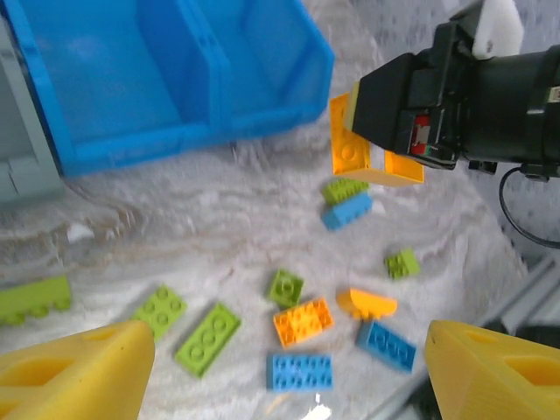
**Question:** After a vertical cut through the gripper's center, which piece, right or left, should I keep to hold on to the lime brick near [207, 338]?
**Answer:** left

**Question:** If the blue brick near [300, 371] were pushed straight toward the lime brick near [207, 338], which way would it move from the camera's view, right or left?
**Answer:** left

